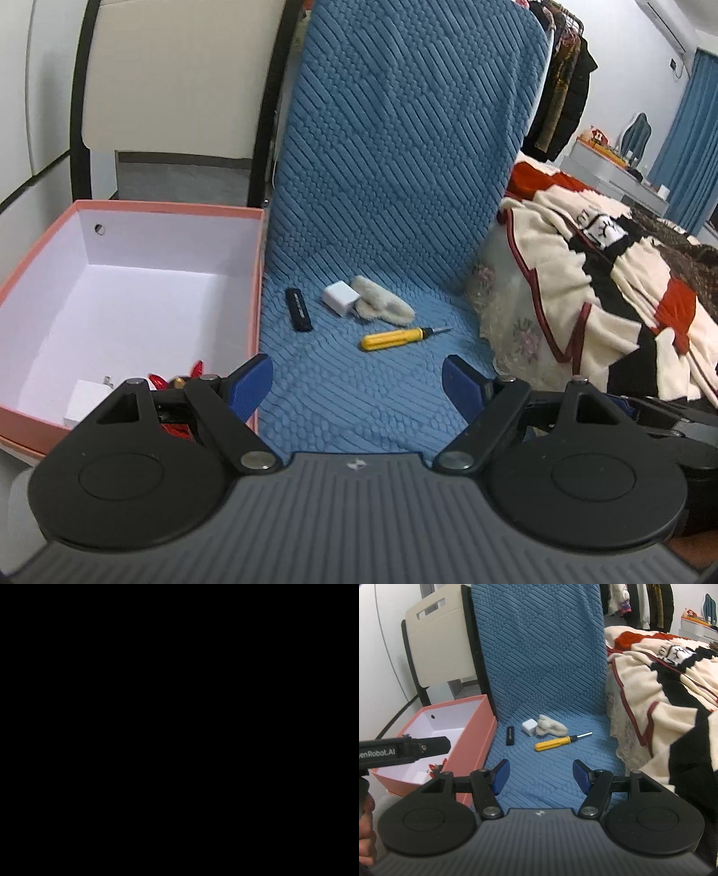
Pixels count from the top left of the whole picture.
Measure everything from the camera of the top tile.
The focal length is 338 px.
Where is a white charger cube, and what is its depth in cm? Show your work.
Pixel: (340, 298)
Edge pixels: (327, 286), (353, 307)
Apparent size = √((353 - 327)² + (307 - 286)²) = 33 px
Real size ≈ 5.0 cm
Depth = focal length × real size / apparent size = 338 × 5.0 / 33 = 51.2 cm
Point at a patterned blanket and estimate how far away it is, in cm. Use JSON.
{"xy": [606, 278], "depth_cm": 40.5}
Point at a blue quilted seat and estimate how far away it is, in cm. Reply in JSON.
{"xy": [359, 386], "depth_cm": 40.6}
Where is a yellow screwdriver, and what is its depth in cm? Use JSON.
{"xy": [394, 338], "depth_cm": 46.8}
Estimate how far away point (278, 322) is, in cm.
45.3
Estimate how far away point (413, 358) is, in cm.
46.6
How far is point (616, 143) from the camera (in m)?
1.905
